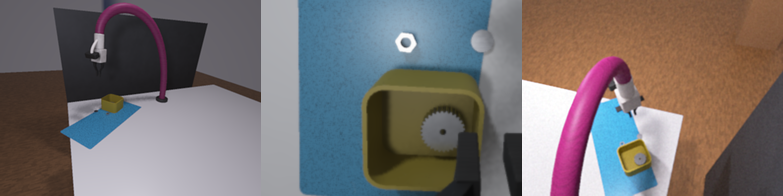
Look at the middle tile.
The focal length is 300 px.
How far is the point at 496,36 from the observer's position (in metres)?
0.314

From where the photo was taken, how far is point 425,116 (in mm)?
343

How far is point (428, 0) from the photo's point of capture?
0.317m

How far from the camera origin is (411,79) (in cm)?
30.6

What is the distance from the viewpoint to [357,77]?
1.186ft

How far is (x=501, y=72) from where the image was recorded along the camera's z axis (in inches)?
12.83

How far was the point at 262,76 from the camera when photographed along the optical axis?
38.4cm

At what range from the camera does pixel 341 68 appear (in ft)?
1.186
